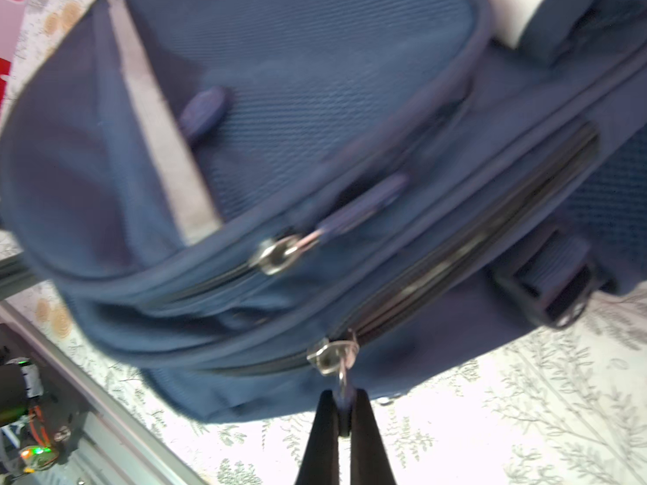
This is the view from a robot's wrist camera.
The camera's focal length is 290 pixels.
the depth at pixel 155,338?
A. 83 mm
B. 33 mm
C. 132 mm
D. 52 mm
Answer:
A.
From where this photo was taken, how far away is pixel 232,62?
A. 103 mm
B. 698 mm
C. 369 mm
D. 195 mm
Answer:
A.
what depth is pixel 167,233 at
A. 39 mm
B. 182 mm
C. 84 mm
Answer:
C.
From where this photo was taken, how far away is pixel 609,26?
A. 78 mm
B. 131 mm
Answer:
A.
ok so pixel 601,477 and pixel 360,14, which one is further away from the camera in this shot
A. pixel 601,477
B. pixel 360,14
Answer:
A.
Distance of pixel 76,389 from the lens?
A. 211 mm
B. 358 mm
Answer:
B.
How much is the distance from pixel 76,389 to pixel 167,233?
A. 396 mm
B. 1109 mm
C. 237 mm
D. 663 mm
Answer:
A.
